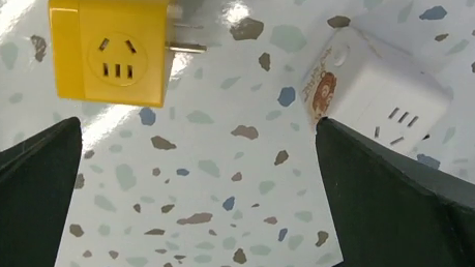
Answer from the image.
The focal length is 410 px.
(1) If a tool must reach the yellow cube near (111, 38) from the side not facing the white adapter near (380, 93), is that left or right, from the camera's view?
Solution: Left.
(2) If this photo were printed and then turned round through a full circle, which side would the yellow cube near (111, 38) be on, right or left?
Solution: Left.
